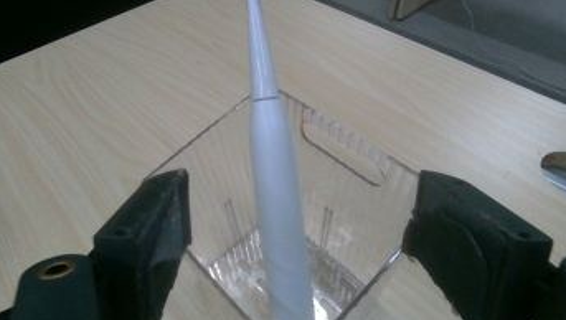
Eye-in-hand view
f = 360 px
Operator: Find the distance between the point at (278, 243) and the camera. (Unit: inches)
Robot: Maybe 7.4 inches.
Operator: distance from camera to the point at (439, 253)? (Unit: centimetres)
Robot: Its depth is about 8.8 centimetres.
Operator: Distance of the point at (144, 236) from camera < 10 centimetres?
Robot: yes
